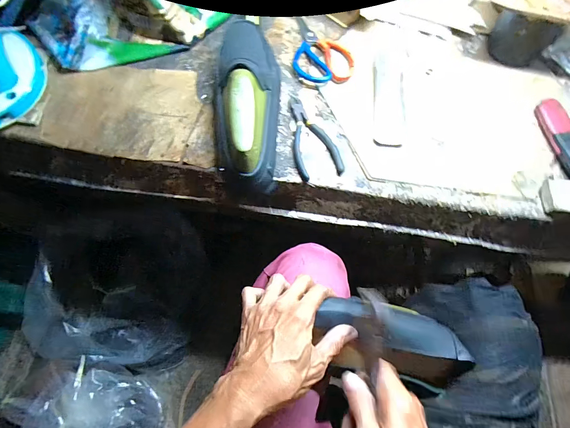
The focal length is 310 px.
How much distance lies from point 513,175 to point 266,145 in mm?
382

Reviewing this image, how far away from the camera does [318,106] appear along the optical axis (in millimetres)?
508

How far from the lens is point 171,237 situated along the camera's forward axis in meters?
0.825

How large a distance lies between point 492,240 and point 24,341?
3.228 ft

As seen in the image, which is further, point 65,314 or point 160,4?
point 65,314

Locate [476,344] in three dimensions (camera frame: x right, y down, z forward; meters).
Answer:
(0.250, 0.170, 0.401)

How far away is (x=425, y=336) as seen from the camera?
389mm

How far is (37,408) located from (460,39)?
96.2 centimetres

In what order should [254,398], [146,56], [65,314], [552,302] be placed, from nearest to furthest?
[254,398]
[146,56]
[552,302]
[65,314]

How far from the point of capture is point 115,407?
56.9 cm

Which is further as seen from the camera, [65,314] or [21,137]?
[65,314]

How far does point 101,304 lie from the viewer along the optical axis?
82.7cm

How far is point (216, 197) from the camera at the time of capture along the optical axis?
498 millimetres

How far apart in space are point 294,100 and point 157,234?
547 millimetres

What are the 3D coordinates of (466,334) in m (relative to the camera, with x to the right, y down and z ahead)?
(0.244, 0.163, 0.414)

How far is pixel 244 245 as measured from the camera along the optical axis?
0.914 m

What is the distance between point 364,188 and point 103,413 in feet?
1.996

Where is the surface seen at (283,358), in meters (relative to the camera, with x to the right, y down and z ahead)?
(-0.002, 0.142, 0.300)

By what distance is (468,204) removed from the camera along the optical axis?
0.449 meters

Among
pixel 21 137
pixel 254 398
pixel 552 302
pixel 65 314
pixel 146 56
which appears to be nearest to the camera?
pixel 254 398

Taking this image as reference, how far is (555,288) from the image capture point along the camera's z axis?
26.26 inches

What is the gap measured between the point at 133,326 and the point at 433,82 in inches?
34.32
